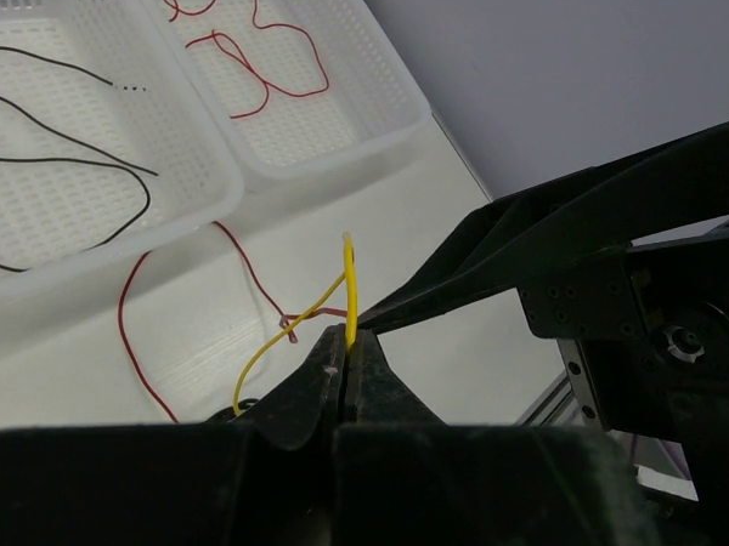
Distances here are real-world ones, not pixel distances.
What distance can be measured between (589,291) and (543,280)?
19mm

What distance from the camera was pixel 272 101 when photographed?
2.001 feet

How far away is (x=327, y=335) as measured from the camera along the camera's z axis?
131 millimetres

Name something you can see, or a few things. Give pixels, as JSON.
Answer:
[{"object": "yellow cable", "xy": [351, 289]}]

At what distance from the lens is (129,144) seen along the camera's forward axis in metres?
0.50

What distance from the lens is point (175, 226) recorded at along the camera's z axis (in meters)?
0.39

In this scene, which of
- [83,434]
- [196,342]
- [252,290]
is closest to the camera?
[83,434]

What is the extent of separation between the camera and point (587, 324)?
0.582 ft

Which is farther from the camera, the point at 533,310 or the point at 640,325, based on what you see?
the point at 533,310

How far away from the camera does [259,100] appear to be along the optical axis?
601mm

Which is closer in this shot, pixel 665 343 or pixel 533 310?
pixel 665 343

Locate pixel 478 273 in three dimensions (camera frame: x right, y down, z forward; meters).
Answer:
(0.035, 0.000, 0.144)

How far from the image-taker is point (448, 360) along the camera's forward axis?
0.60 meters

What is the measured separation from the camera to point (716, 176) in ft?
0.38

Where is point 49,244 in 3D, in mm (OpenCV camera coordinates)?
(-287, -26, 434)

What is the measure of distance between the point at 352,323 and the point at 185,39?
1.880ft

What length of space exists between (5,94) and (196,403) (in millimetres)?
352

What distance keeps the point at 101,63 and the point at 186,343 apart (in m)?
0.31
